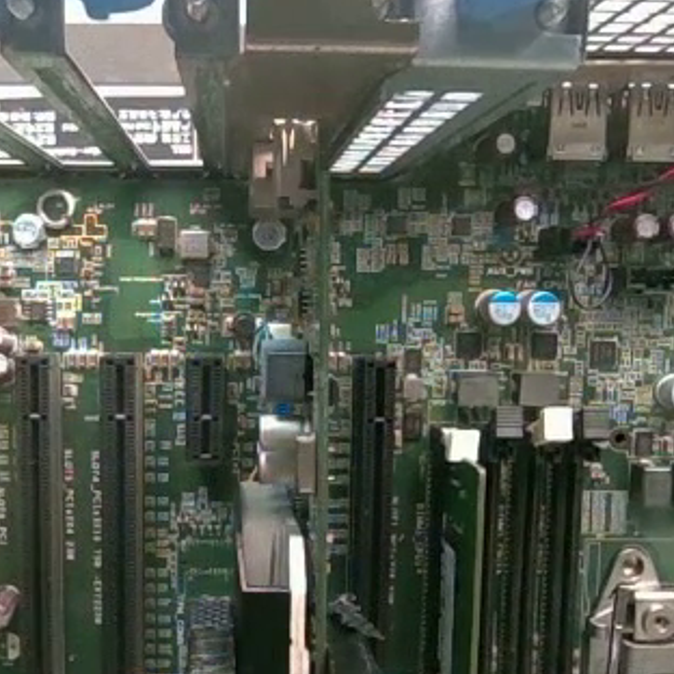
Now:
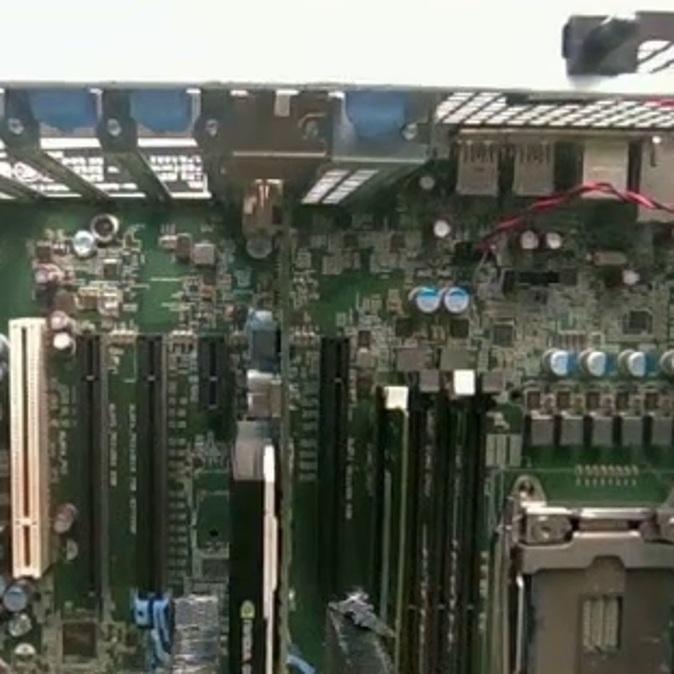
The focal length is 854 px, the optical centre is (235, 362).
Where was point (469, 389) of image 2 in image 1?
[566, 433]
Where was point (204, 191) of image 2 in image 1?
[193, 157]
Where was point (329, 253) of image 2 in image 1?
[365, 244]
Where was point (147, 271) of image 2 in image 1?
[116, 267]
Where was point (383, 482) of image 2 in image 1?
[440, 558]
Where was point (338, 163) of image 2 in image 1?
[421, 71]
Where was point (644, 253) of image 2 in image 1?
out of view
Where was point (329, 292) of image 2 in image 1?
[365, 297]
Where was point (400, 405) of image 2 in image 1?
[469, 455]
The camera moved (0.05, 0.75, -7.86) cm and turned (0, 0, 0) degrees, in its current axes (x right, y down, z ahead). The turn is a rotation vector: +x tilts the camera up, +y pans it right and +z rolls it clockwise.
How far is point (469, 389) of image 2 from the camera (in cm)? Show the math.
In image 1: (566, 433)
Lens distortion: small
Corrected for the turn = (566, 433) rotated by (0, 0, 0) degrees = (566, 433)
Parallax in x = 566 - 469 = 97 px
Pixels from centre = 566 - 235 = 331 px
Depth = (focal length · move right - pixels from centre · move ahead) / parallax = (854 · 0.05 - 331 · (-7.86)) / 97 = (42.7 - (-2601.66)) / 97 = 2644.36 / 97 = 27.3 cm
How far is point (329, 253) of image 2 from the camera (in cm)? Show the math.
In image 1: (365, 244)
Lens distortion: small
Corrected for the turn = (365, 244) rotated by (0, 0, 0) degrees = (365, 244)
Parallax in x = 365 - 329 = 36 px
Pixels from centre = 365 - 235 = 130 px
Depth = (focal length · move right - pixels from centre · move ahead) / parallax = (854 · 0.05 - 130 · (-7.86)) / 36 = (42.7 - (-1021.8)) / 36 = 1064.5 / 36 = 29.6 cm
